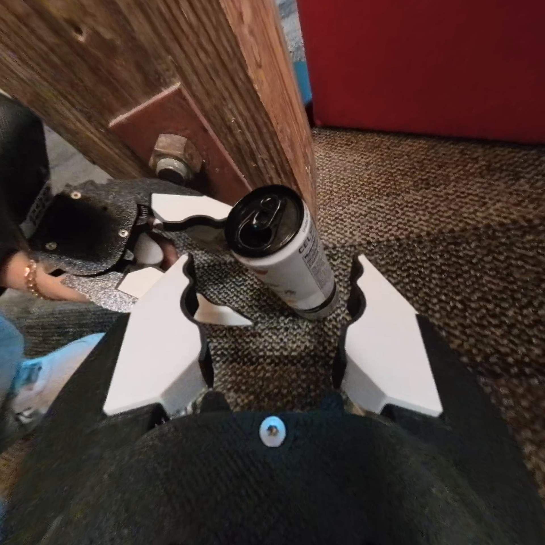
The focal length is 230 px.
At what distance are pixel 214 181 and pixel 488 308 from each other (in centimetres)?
28.8

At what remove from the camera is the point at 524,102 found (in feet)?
0.705

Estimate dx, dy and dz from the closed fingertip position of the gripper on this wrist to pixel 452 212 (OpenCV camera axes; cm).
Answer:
(20.1, -5.2, 10.3)

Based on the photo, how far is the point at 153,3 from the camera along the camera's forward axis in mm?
128

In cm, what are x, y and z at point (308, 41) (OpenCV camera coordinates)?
(4.5, -29.3, 29.0)

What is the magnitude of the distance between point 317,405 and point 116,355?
215 millimetres

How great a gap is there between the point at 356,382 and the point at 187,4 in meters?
0.205

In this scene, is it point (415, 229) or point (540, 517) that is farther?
point (415, 229)

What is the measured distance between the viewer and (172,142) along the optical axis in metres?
0.188

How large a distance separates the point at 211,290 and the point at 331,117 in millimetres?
332

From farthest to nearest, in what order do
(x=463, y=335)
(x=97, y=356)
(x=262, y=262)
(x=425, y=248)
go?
1. (x=425, y=248)
2. (x=463, y=335)
3. (x=262, y=262)
4. (x=97, y=356)

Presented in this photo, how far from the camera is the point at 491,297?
212 mm

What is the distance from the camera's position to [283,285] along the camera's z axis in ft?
0.556

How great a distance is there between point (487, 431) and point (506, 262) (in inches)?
9.60

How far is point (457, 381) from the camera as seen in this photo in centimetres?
6.4

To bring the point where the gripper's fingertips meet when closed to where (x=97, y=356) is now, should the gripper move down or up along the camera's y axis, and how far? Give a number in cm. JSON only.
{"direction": "down", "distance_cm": 4.0}

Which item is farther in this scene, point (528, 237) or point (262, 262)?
point (528, 237)

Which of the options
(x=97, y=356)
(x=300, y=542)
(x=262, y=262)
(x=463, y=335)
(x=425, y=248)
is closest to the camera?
(x=300, y=542)

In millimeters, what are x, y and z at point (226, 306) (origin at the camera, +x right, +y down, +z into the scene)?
(-38, 28, 187)

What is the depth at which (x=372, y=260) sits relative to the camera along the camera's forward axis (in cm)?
26.9

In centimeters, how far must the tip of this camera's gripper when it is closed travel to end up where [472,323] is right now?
20.1

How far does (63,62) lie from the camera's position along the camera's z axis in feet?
0.504

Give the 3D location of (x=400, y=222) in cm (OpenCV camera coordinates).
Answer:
(15.4, -5.9, 27.4)

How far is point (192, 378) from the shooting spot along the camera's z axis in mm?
70

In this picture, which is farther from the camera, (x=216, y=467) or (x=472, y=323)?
(x=472, y=323)

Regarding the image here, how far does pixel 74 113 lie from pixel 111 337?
0.692ft

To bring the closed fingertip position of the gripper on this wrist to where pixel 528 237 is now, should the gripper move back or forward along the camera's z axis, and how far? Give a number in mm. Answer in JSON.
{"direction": "forward", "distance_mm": 66}
